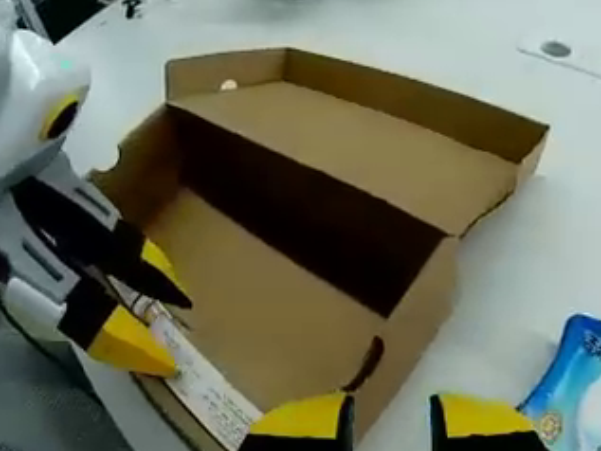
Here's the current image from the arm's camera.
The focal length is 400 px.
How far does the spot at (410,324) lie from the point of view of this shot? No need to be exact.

It's roughly 18 cm from the lens.

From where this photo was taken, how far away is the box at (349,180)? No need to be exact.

Approximately 22 cm.

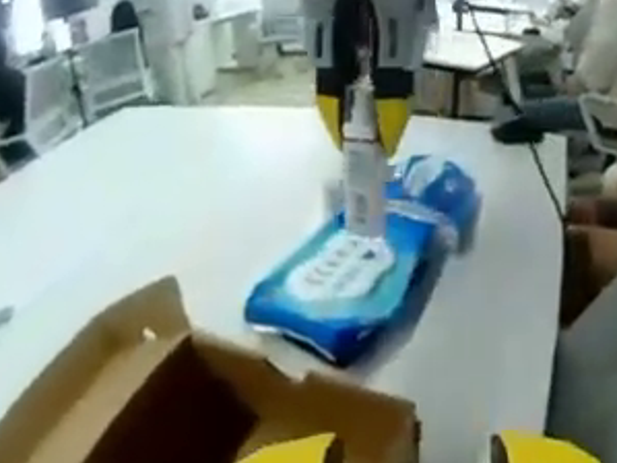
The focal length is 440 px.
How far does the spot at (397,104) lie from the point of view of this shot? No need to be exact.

It's roughly 29 cm from the lens.

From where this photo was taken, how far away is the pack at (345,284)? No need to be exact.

Approximately 37 cm.

